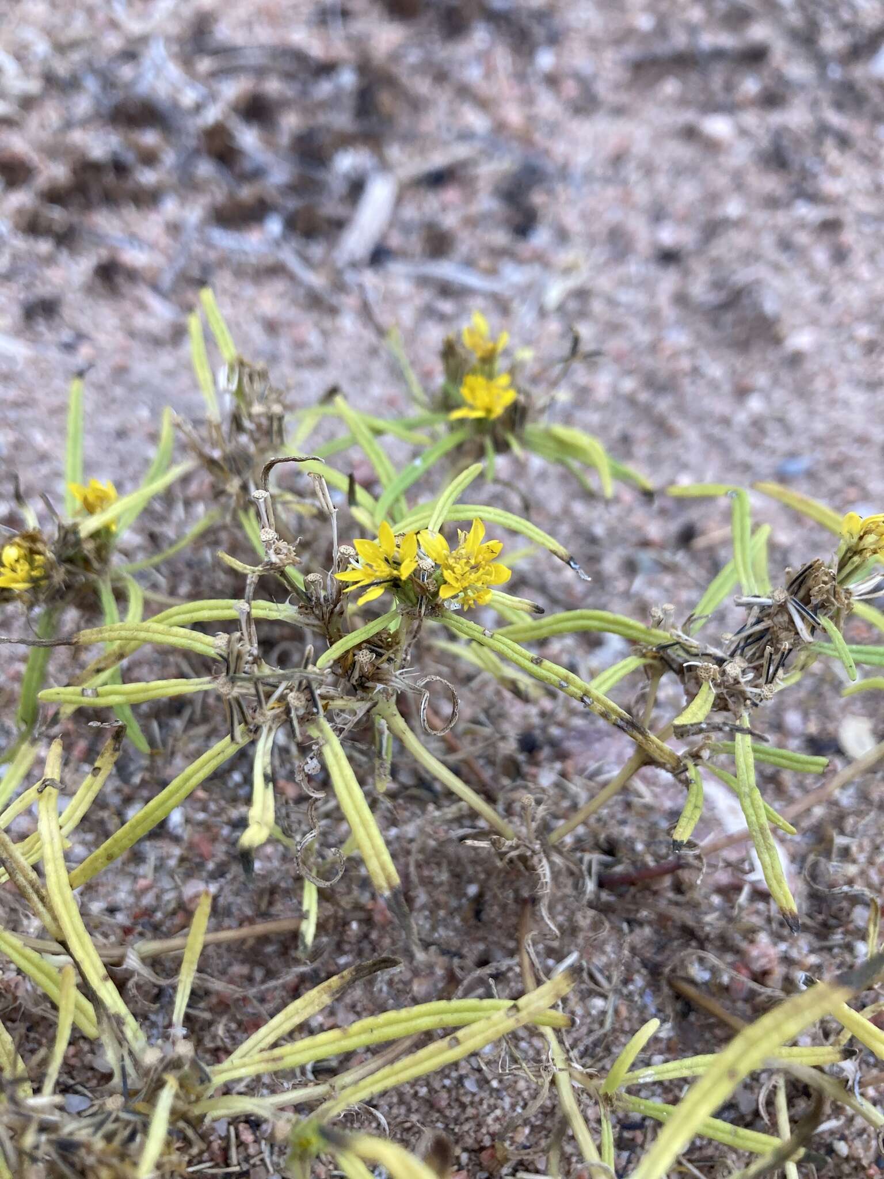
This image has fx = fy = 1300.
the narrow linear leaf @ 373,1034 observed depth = 10 centimetres.
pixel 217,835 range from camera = 13 centimetres.
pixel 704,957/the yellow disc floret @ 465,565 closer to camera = The yellow disc floret @ 465,565.
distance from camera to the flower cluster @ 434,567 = 11 centimetres.
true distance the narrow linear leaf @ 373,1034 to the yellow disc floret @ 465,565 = 4 centimetres.
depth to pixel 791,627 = 11 centimetres.
